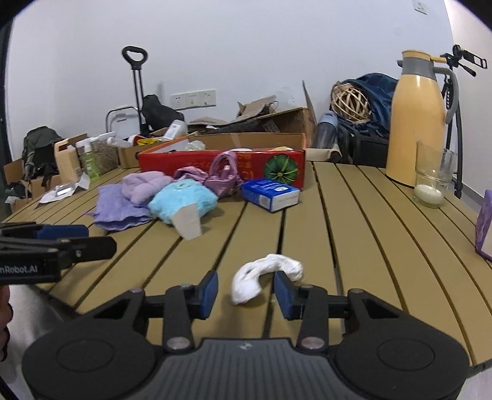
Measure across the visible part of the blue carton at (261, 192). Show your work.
True size ≈ 8.4 cm
Opposite edges: (242, 186), (295, 204)
Size in the image = √((295 - 242)² + (204 - 186)²) = 56 px
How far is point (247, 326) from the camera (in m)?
0.15
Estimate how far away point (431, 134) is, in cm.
31.6
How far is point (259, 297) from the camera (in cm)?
18.1
